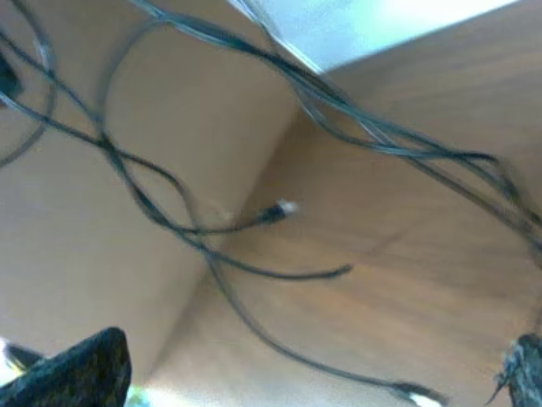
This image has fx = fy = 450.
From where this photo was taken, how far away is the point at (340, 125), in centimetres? 83.1
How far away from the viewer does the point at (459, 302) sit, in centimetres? 41.1
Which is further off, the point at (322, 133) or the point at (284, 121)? point at (284, 121)
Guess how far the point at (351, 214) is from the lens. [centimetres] 64.4
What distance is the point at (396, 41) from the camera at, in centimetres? 81.3
